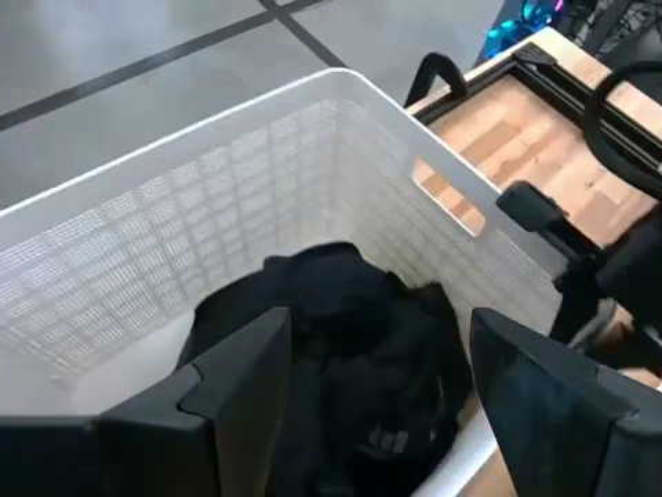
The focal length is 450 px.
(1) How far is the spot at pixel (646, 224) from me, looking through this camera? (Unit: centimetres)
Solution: approximately 21.5 cm
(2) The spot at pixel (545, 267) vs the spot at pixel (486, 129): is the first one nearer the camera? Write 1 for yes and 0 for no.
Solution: 1
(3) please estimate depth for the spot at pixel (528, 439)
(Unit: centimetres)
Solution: approximately 7.8 cm
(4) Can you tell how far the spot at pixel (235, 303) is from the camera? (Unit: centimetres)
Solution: approximately 32.1 cm
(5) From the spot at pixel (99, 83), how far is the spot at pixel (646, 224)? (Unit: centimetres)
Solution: approximately 202.0 cm
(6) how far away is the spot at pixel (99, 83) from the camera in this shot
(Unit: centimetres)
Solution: approximately 179.9 cm
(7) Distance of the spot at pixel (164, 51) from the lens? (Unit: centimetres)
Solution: approximately 194.4 cm
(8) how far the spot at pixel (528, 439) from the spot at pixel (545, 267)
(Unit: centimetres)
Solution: approximately 22.4 cm
